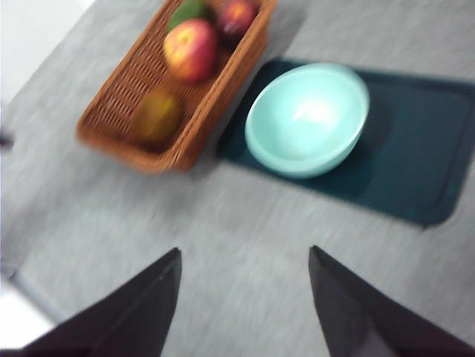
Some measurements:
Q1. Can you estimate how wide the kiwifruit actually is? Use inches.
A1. The estimated width of the kiwifruit is 2 inches.

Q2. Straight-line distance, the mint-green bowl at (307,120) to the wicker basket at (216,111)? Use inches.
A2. As the crow flies, the mint-green bowl to the wicker basket is 5 inches.

